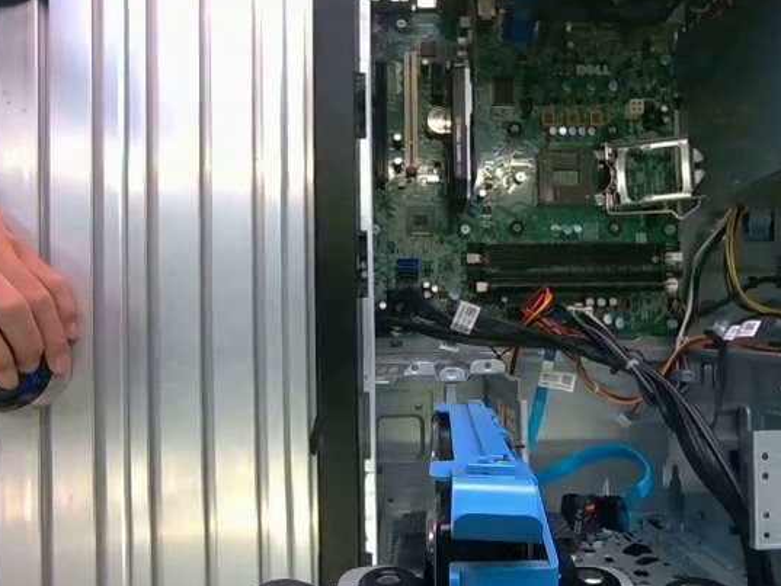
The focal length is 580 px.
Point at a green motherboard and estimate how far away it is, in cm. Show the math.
Location: (579, 89)
Edge pixels: (525, 42), (525, 300)
Apparent size = 300 - 42 = 258 px
True size ≈ 19.6 cm
Depth = focal length × true size / apparent size = 580 × 19.6 / 258 = 44.1 cm
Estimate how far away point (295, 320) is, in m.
0.439
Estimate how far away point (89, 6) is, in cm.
43.2
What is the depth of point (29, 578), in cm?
42.4
